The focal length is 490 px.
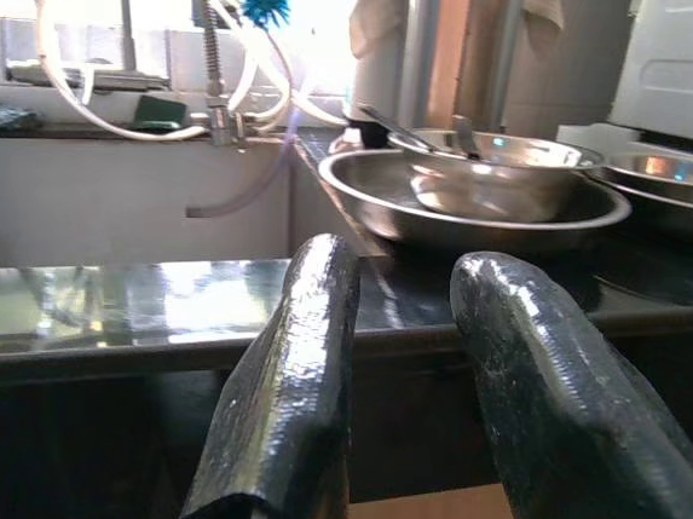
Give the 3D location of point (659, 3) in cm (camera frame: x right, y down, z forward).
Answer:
(36.8, -30.1, 56.5)

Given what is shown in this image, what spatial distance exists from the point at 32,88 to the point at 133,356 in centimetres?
57.5

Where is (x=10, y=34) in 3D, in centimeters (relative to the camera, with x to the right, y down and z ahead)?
(-41.9, -28.0, 58.2)

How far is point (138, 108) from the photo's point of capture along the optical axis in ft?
2.077

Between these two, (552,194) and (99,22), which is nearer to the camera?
(552,194)

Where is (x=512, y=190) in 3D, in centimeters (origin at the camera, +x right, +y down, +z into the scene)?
(10.2, -4.3, 30.0)

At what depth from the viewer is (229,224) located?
0.682 meters

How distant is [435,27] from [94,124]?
44.3 cm

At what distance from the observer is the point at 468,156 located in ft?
1.081

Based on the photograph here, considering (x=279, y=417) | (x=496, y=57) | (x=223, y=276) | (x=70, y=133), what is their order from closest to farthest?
(x=279, y=417) → (x=223, y=276) → (x=496, y=57) → (x=70, y=133)

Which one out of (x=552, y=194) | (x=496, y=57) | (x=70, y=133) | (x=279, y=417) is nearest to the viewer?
(x=279, y=417)

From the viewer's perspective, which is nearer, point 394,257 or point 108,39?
point 394,257

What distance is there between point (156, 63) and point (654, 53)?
61.4cm

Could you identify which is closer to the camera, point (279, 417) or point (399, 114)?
point (279, 417)

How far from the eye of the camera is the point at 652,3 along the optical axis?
57.6 cm

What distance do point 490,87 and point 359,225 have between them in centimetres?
25.3

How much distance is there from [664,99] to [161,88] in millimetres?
614

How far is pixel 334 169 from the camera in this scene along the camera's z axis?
332 mm

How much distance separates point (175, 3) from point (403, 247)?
566 millimetres

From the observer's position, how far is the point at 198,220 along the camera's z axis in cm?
67.2

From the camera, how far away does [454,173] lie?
0.308 m

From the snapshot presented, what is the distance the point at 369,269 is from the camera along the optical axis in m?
0.263

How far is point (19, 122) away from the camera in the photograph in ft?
1.893
